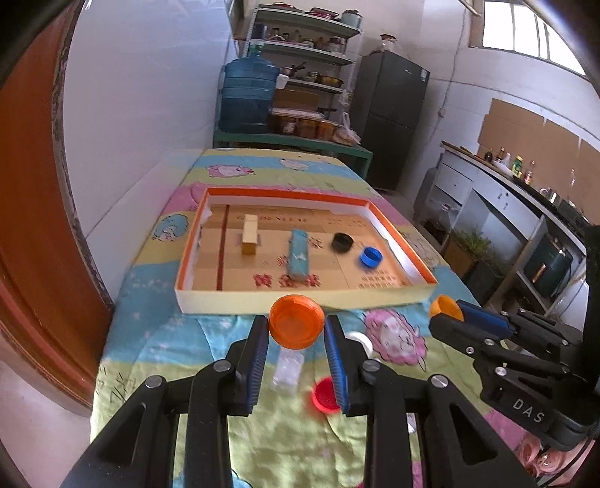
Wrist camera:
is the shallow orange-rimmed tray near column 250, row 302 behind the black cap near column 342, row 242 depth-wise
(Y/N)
N
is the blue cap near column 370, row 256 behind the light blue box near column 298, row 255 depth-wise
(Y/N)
Y
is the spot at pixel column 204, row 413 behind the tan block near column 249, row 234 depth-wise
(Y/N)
N
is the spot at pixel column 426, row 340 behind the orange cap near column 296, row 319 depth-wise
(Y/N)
Y
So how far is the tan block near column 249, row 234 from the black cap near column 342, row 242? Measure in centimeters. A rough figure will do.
13 centimeters
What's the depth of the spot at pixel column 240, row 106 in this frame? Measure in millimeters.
879 millimeters
